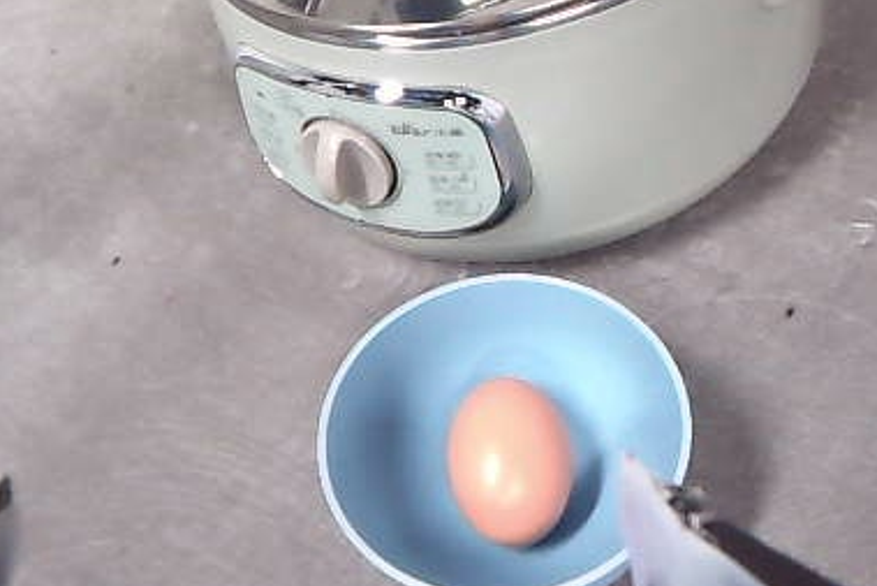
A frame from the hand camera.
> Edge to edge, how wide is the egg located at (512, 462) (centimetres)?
~4 centimetres
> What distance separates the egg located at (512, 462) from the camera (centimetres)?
~35 centimetres
